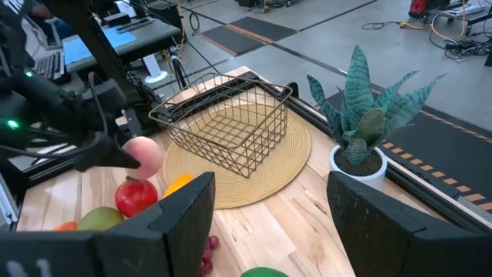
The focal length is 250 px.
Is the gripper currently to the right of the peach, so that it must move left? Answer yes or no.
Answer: Yes.
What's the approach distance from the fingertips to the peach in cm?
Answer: 30.8
